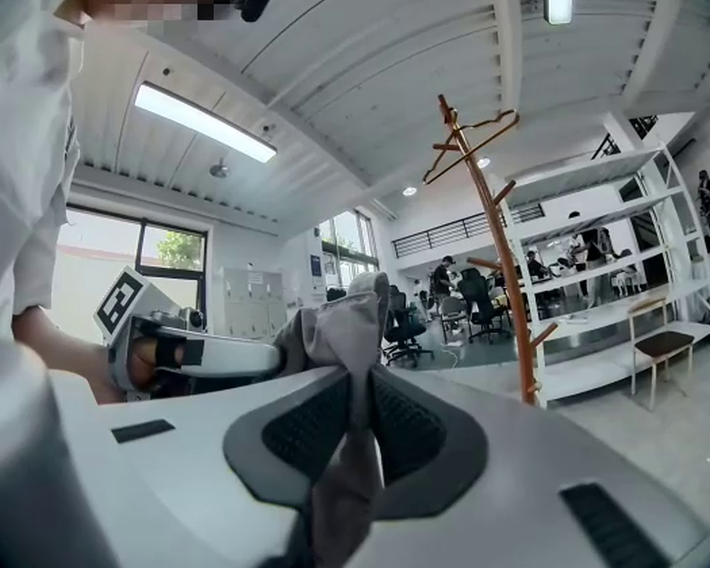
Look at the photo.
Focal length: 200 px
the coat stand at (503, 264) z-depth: 44 centimeters
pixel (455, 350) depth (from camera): 263 centimeters
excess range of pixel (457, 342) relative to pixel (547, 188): 164 centimeters
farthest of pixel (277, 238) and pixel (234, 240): pixel (277, 238)
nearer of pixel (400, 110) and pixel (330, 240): pixel (400, 110)
